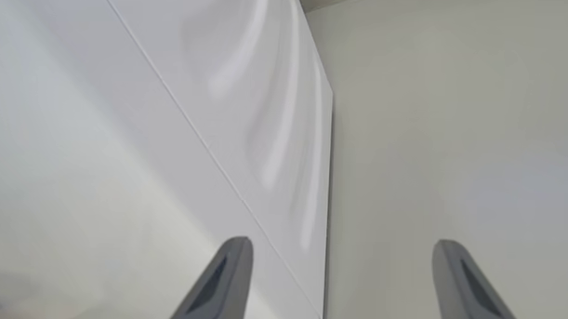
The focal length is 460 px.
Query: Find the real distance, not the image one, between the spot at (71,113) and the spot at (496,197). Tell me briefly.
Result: Looks like 0.385 m.
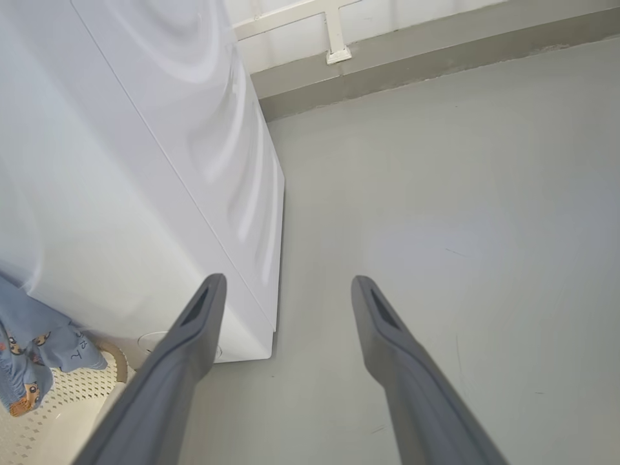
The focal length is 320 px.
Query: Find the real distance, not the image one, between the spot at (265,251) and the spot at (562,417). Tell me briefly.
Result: Looks like 0.358 m.
